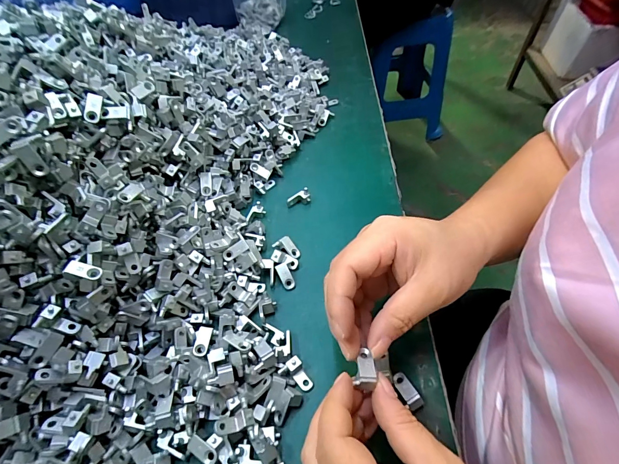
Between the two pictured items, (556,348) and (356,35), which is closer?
(556,348)

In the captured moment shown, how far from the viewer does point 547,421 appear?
0.616ft

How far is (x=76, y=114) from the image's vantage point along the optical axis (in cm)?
24.4

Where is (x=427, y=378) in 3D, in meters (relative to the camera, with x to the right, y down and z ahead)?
(0.085, 0.105, 0.240)

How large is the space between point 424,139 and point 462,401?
127.5 cm

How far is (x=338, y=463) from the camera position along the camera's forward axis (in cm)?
14.6

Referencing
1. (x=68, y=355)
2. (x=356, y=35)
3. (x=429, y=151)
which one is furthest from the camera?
(x=429, y=151)

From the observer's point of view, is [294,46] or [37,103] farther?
[294,46]

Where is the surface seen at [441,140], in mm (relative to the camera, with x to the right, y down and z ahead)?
(561, -391, 1425)

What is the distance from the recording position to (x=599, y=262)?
182 millimetres

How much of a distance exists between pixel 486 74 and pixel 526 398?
5.768 feet

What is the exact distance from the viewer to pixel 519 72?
150.0cm

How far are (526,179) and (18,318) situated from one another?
37.7 cm

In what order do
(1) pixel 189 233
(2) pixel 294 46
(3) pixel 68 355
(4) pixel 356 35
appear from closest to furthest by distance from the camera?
(3) pixel 68 355, (1) pixel 189 233, (2) pixel 294 46, (4) pixel 356 35

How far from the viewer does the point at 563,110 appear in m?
0.28

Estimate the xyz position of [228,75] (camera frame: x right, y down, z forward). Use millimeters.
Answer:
(-95, -185, 394)

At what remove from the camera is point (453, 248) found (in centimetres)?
20.7

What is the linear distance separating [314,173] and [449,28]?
41.16 inches

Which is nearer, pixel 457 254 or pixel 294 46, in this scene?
pixel 457 254

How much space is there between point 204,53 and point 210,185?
0.22m

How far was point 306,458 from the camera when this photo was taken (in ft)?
0.55

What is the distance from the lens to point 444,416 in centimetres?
22.5

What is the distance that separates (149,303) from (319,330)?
131 millimetres
